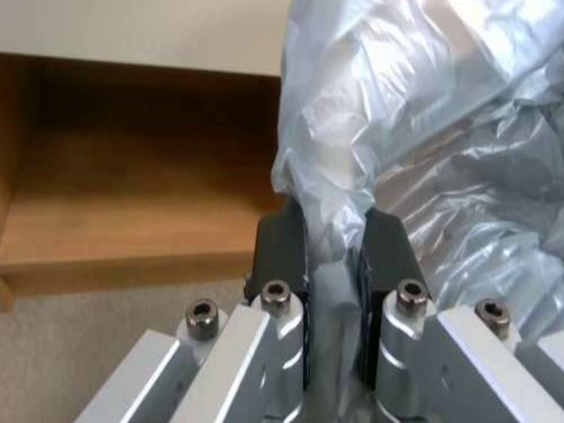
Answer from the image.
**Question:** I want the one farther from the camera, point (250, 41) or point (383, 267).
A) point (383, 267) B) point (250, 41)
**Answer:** B) point (250, 41)

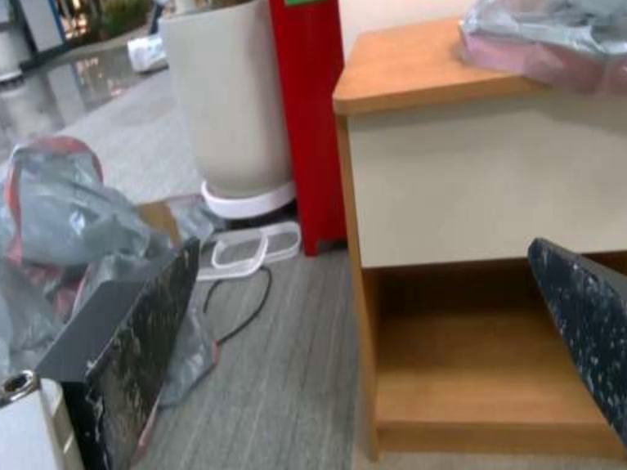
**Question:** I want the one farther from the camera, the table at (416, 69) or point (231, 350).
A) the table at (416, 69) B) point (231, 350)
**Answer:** B) point (231, 350)

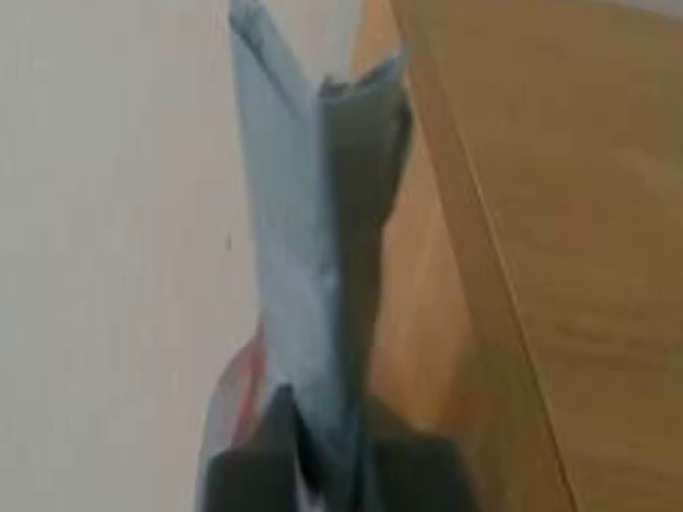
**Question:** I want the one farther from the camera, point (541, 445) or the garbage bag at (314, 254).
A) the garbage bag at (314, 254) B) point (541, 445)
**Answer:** B) point (541, 445)

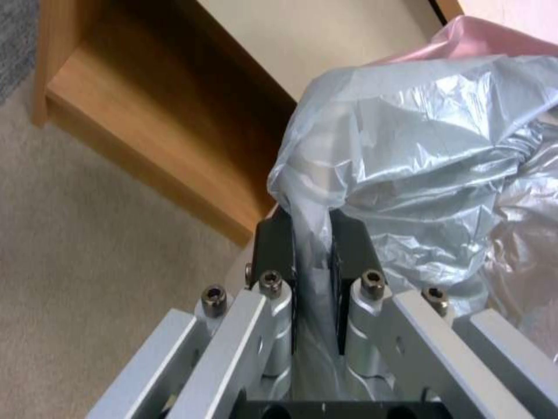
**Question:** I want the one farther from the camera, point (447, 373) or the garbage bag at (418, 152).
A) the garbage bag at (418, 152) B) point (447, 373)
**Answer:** A) the garbage bag at (418, 152)

